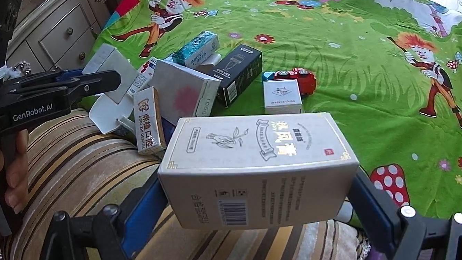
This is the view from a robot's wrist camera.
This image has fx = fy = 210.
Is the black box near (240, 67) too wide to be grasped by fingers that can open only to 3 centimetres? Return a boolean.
true
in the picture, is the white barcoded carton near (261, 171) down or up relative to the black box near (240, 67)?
down
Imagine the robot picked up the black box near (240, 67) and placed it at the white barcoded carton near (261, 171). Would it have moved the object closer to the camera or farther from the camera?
closer
